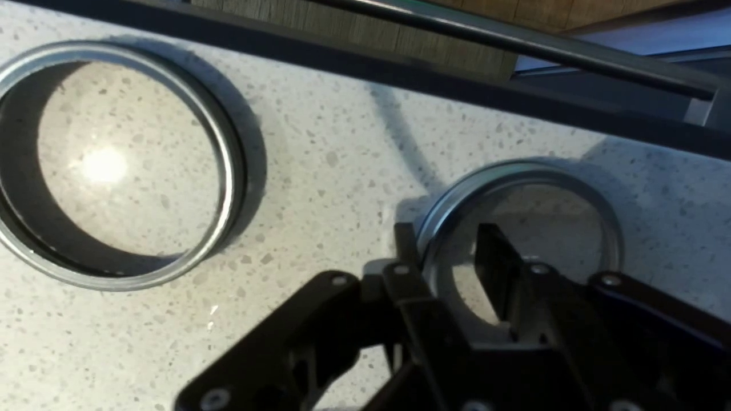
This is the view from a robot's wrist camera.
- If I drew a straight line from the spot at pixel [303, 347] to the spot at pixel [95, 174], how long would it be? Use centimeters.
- 12 centimeters.
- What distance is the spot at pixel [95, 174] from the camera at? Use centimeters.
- 16 centimeters.
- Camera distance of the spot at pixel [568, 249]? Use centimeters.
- 19 centimeters.
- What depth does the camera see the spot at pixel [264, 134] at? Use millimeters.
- 160 millimeters.
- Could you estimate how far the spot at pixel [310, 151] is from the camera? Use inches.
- 6 inches.
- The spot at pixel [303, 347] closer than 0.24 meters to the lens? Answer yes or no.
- Yes.
